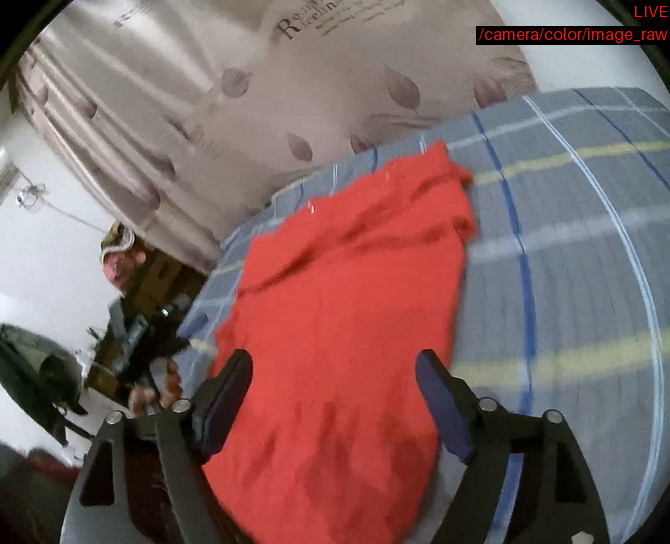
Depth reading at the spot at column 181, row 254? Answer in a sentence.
Its depth is about 42.9 in.
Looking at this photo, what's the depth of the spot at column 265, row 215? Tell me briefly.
Around 27.0 in.
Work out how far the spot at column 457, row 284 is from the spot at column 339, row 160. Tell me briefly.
roughly 17.7 in
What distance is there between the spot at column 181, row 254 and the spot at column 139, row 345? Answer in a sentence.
It's about 38.8 in.
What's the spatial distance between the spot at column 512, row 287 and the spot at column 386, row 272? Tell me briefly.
About 4.9 in, straight-line.
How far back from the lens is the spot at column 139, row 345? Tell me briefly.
10.2 in, roughly.
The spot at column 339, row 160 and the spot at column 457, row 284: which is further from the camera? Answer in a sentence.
The farther one is the spot at column 339, row 160.
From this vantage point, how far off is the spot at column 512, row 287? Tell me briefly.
Around 6.2 in.
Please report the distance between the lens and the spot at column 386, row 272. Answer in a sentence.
It's roughly 9.9 in from the lens.
